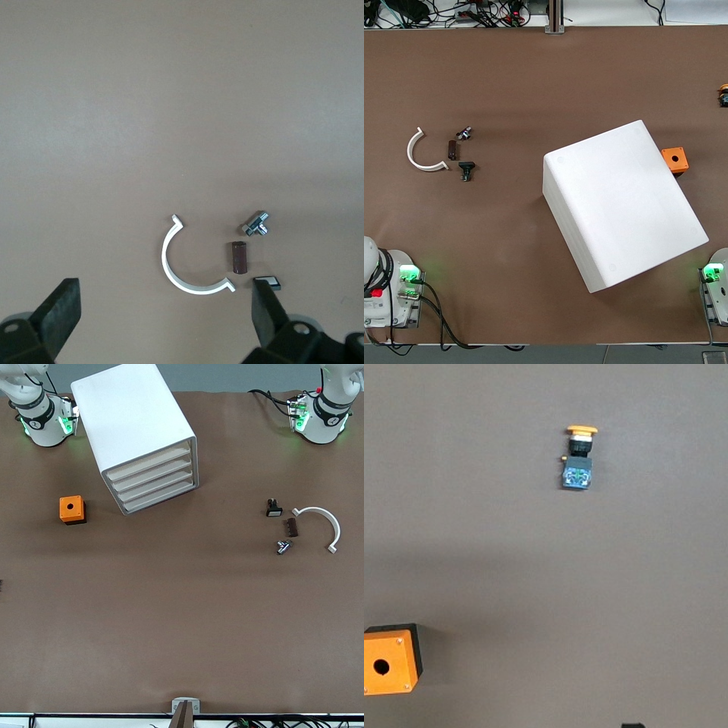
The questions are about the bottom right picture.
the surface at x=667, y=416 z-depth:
593 mm
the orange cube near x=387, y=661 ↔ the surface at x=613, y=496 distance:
372 mm
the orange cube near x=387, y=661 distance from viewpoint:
563 mm
